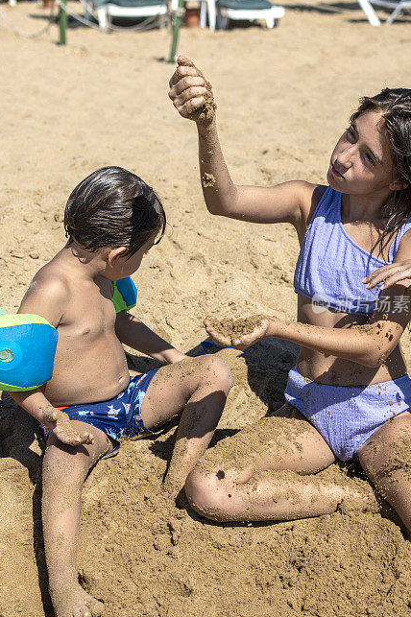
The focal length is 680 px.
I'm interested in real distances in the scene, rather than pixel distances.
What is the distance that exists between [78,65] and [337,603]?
22.7 ft

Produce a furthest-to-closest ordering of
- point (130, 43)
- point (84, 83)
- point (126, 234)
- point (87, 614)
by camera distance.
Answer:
point (130, 43) → point (84, 83) → point (126, 234) → point (87, 614)

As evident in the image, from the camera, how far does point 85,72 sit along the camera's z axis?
7.37 m

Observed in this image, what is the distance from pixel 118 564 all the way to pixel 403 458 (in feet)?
3.28

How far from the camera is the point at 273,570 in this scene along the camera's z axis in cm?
219

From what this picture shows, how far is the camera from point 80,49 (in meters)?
8.50

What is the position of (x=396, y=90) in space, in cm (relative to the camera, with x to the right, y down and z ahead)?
(65, -74, 231)

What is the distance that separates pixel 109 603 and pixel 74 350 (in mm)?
848

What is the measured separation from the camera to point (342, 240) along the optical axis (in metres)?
2.42

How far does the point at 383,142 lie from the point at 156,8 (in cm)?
883

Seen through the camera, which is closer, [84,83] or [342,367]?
[342,367]

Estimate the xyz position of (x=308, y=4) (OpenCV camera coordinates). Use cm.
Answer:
(199, -586, 1305)

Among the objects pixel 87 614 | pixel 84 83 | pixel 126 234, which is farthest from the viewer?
pixel 84 83

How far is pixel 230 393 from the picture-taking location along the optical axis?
9.71 feet

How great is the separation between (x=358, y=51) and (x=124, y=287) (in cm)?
673

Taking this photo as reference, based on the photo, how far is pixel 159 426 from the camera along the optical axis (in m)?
2.71

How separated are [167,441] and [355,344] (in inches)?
36.3

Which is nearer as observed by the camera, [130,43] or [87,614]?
[87,614]

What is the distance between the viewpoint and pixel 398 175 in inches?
91.0

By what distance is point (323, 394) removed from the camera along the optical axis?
2470mm

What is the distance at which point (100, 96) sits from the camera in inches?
254

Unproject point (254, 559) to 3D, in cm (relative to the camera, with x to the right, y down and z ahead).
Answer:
(16, 82, 223)

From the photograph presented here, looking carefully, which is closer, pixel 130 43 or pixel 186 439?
pixel 186 439
